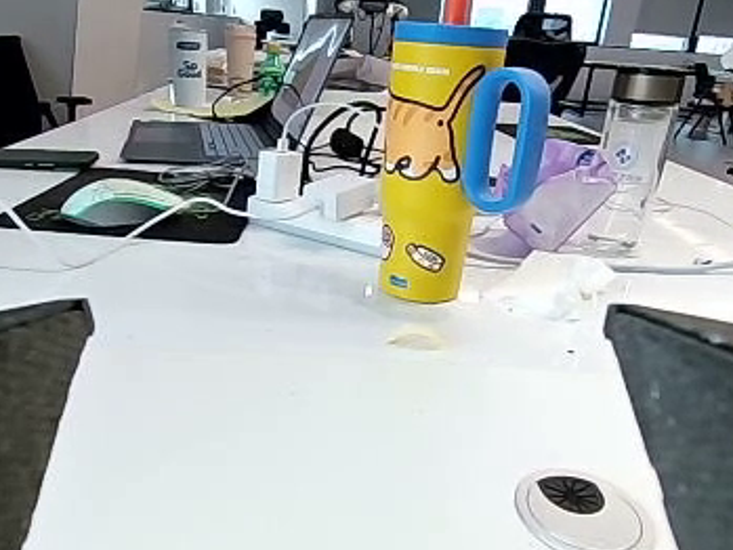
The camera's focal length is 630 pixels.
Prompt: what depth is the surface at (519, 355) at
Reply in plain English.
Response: Maybe 0.434m.

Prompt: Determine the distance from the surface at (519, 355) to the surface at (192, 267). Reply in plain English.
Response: I'd say 0.277m.

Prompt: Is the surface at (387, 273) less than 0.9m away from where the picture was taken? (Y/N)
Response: Y

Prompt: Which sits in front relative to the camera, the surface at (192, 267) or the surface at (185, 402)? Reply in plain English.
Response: the surface at (185, 402)

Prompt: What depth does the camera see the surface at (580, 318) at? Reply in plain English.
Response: The surface at (580, 318) sits about 0.503m away.

